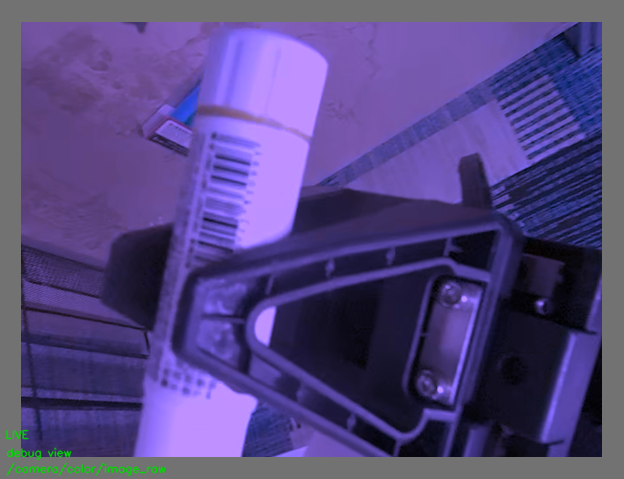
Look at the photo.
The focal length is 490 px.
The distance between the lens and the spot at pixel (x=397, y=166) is seven hundred eighty-eight millimetres.
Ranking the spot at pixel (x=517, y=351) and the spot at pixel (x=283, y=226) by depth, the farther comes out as the spot at pixel (x=517, y=351).
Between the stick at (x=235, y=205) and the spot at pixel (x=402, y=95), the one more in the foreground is the stick at (x=235, y=205).
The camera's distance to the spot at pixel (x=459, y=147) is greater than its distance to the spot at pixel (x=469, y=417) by six hundred twenty-eight millimetres.
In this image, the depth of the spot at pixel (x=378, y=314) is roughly one hundred twenty-nine millimetres.
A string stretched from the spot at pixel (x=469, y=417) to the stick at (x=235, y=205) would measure seventy-eight millimetres.
